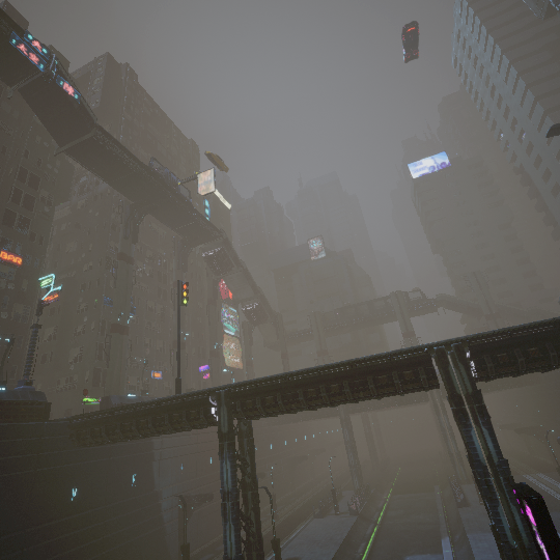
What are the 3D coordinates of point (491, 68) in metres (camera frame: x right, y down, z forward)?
(39.40, -39.54, 60.44)

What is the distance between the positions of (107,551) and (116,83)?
68.4 meters

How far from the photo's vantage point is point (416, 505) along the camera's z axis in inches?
1651

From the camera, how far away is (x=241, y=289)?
61927 millimetres

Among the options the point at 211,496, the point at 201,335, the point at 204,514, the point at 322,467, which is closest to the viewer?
the point at 211,496

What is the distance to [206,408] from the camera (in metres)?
21.6

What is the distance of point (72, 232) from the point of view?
164 ft

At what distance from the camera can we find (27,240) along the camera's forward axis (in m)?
35.4

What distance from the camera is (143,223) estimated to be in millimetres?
56983

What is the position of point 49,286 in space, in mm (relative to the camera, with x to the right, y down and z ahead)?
(-18664, 491, 26790)

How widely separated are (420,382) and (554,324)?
673cm

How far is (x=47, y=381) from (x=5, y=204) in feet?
69.6

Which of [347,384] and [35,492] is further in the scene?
[35,492]

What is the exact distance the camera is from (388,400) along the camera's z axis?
1942 inches

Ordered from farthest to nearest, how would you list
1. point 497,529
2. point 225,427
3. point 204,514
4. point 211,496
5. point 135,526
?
point 204,514 → point 211,496 → point 135,526 → point 225,427 → point 497,529

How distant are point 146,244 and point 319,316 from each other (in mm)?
36305

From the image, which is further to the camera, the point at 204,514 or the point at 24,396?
the point at 204,514

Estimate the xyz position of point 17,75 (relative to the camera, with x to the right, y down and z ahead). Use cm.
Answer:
(-2470, -1927, 3021)

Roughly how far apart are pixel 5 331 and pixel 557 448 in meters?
67.6

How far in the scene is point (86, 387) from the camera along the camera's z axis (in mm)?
38259

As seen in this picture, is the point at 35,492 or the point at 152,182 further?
the point at 152,182

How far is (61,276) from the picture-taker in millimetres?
48335

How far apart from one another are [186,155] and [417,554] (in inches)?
3155
